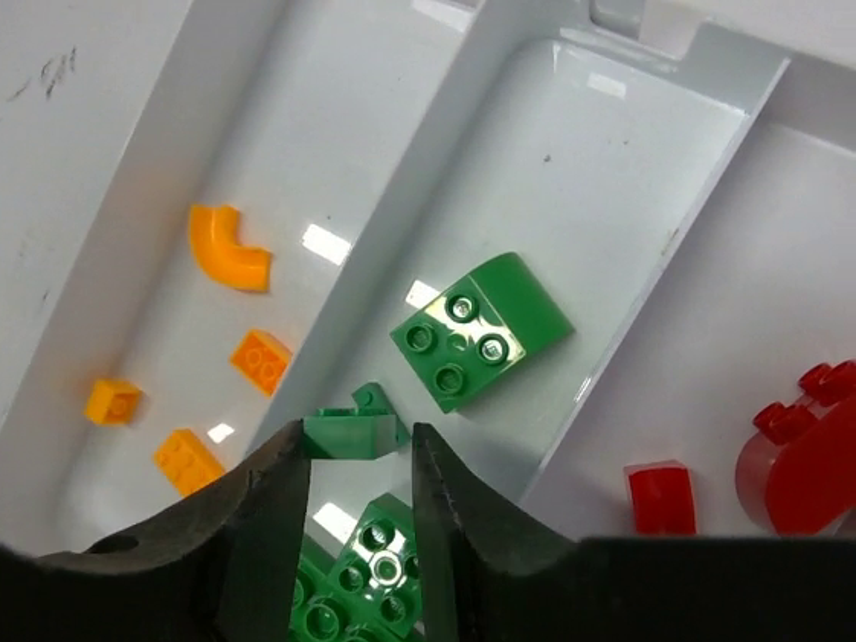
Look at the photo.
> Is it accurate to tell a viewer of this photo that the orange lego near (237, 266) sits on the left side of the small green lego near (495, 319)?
Yes
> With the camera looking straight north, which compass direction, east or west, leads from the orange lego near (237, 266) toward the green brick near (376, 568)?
East
